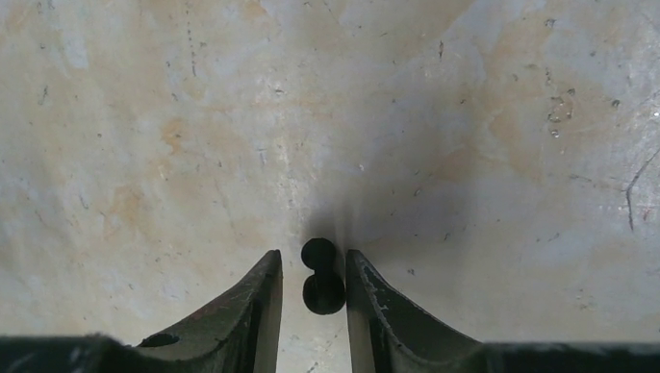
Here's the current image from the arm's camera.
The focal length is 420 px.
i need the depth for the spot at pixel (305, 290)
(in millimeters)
150

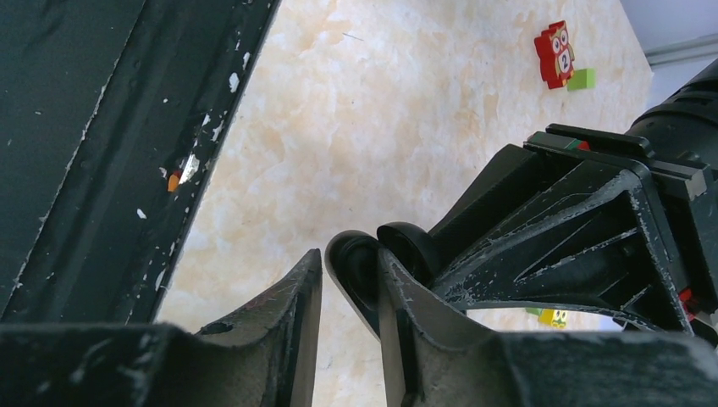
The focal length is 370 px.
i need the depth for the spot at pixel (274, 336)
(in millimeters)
67

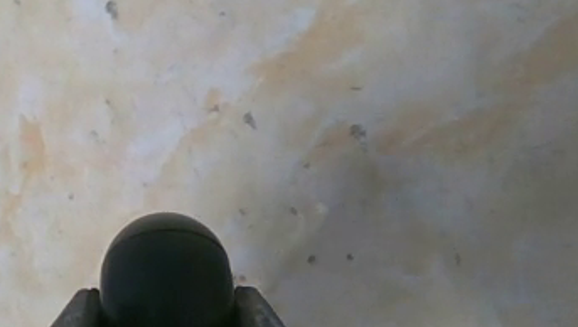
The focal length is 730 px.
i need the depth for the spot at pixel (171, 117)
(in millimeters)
196

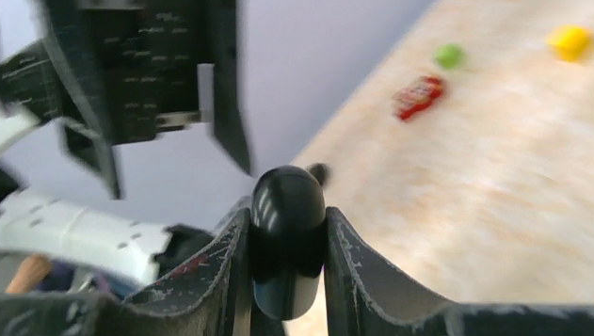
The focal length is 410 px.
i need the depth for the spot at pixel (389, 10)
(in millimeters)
777

